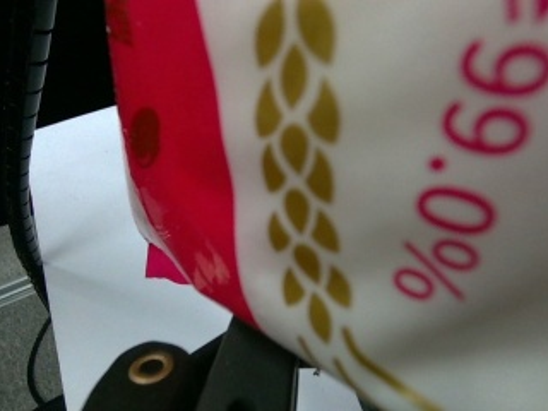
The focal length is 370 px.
the spot at pixel <36, 322> depth (from camera)	100cm
the spot at pixel <96, 262> depth (from camera)	24cm
the spot at pixel <67, 279> depth (from camera)	23cm
the spot at pixel <74, 369> depth (from camera)	18cm
the spot at pixel <220, 310> depth (from camera)	20cm
